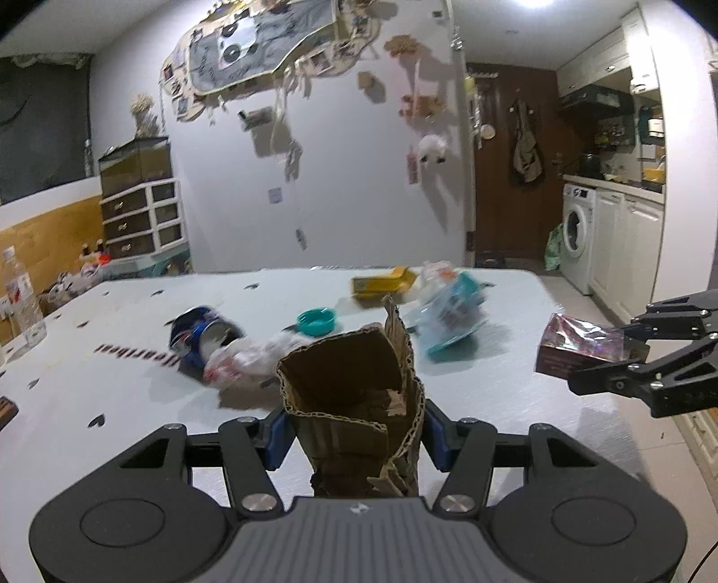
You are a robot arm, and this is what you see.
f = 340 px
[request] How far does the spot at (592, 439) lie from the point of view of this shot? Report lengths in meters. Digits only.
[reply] 0.212
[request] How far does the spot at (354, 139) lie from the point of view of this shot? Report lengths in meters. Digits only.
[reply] 0.993
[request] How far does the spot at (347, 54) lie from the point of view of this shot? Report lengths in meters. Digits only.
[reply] 0.846
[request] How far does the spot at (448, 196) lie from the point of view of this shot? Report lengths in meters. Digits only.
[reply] 1.014
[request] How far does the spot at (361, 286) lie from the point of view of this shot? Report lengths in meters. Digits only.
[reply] 0.475
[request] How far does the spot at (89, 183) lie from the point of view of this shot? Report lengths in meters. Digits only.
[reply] 1.192
